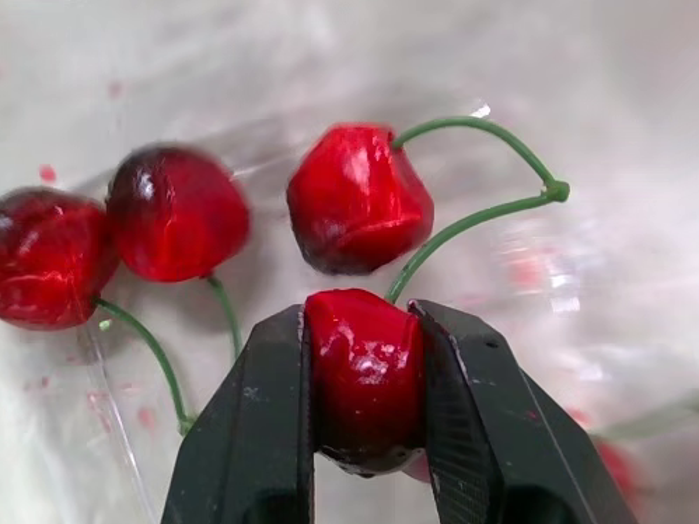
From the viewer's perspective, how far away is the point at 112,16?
0.14m

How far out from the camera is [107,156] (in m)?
0.14

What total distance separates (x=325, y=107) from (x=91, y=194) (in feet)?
0.21

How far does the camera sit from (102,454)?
134mm

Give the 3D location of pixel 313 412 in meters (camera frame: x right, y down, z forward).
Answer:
(-0.005, 0.022, 0.079)

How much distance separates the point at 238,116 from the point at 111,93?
0.111ft

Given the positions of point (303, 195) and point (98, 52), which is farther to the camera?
point (98, 52)

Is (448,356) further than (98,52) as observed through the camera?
No

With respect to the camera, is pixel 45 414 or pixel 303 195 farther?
pixel 45 414

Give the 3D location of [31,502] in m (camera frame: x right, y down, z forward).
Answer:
(-0.081, 0.061, 0.132)

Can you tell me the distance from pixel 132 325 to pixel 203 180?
0.143 ft

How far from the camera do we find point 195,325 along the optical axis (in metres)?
0.14

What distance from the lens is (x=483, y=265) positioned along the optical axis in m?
0.14

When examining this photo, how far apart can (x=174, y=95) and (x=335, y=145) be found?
0.207 ft

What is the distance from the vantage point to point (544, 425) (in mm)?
66

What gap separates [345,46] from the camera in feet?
0.48

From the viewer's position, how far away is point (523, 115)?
14.5 cm

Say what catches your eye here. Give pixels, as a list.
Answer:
- thin green stem (479, 213)
